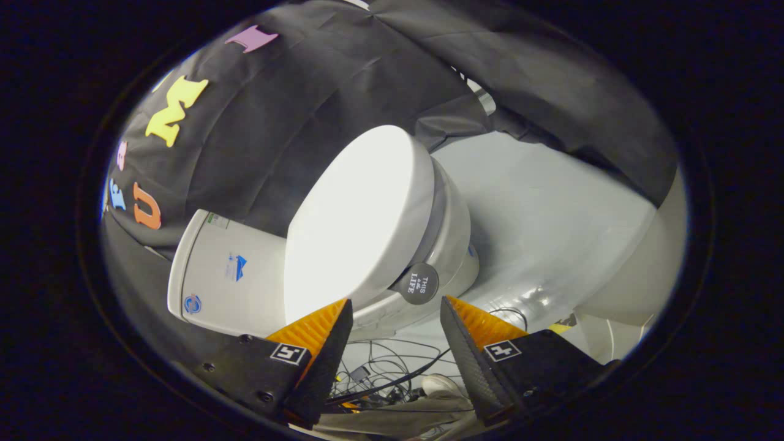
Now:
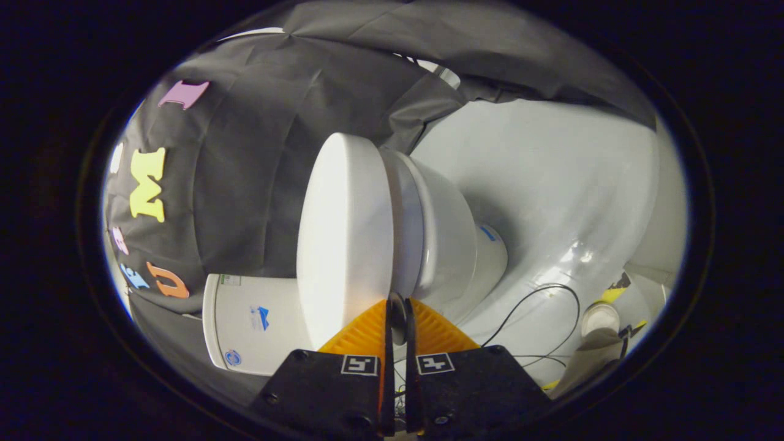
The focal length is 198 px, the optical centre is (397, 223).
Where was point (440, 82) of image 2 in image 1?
[477, 105]
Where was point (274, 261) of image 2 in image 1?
[256, 214]
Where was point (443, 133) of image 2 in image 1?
[460, 151]
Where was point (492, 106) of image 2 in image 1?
[513, 142]
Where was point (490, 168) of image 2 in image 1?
[490, 194]
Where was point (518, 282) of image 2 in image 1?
[480, 298]
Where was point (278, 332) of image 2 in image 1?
[250, 287]
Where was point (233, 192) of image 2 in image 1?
[247, 142]
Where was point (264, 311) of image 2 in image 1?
[242, 261]
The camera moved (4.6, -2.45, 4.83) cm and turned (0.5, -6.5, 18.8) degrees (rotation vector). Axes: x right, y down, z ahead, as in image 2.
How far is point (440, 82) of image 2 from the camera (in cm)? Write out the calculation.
In image 1: (477, 105)
Lens distortion: too large to triangulate
Depth ≈ 63.9 cm
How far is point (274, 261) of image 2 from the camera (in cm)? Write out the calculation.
In image 1: (256, 214)
Lens distortion: too large to triangulate
Depth ≈ 96.2 cm
